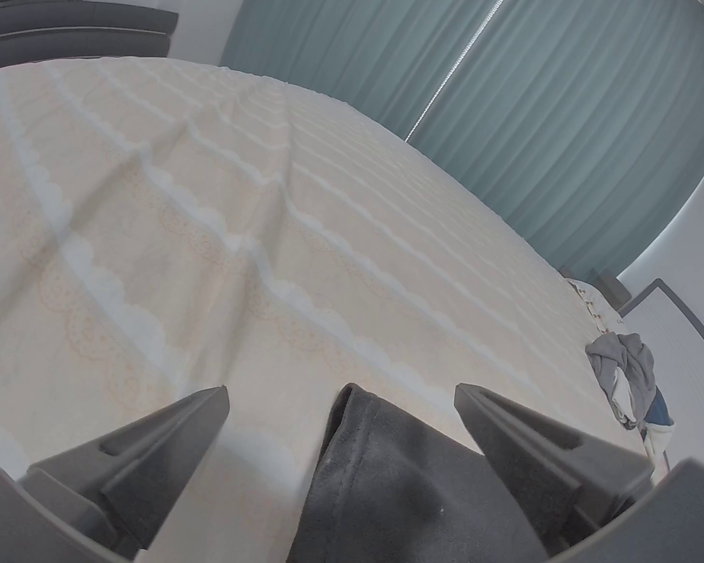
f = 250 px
what is distance of the spot at pixel (388, 126) to the camera
Measure in mm. Digits only.
1362
What's the distance from my viewpoint to the spot at pixel (255, 87)? Measure in mm. Digits only.
437
how far away is the spot at pixel (408, 280) from the camera in this shot
Measure in mm. Digits only.
226
So how much further back is the spot at pixel (416, 89) than the spot at pixel (480, 261), then? Measure in mm. Digits only.
818
For this image, determine the depth of the spot at pixel (368, 310). Measure in mm. Digits only.
171
How far off is the spot at pixel (143, 178) from whoever took this picture? Measure in mm. Digits only.
131
